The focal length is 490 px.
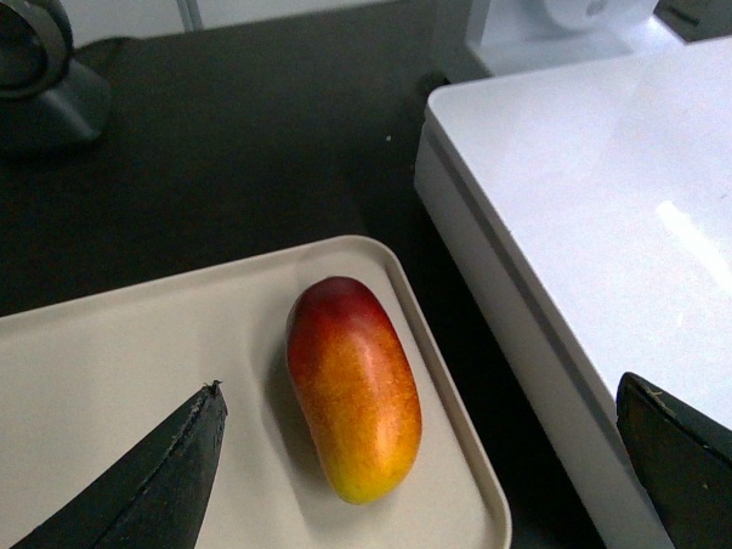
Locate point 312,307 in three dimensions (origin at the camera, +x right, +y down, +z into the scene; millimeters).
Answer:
(-28, 17, 253)

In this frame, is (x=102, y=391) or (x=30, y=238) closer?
(x=102, y=391)

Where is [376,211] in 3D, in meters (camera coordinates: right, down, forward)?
(0.008, -0.046, 0.361)

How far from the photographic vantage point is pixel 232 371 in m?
0.29

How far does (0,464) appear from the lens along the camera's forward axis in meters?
0.26

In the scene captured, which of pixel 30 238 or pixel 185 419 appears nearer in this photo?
pixel 185 419

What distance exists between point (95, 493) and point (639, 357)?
0.20 m

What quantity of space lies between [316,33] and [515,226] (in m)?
0.38

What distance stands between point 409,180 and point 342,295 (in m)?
0.16

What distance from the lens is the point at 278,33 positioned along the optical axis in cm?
51.3

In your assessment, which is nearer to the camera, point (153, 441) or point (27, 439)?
point (153, 441)

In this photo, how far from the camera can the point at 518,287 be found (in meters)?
0.23

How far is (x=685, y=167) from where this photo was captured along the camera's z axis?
0.890 ft

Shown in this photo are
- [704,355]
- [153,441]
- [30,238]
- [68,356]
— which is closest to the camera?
[153,441]

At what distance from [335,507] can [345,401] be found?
0.06m

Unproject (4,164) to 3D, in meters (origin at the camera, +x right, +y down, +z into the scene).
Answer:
(-0.286, -0.087, 0.390)

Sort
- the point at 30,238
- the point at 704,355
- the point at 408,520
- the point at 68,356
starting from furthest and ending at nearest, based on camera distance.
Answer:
the point at 30,238
the point at 68,356
the point at 408,520
the point at 704,355

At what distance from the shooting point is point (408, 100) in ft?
1.46

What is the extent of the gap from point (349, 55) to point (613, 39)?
9.45 inches

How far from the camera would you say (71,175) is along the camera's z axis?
385mm

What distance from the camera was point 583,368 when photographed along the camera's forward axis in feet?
0.66

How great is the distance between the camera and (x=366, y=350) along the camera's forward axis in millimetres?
234

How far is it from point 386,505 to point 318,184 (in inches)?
9.29
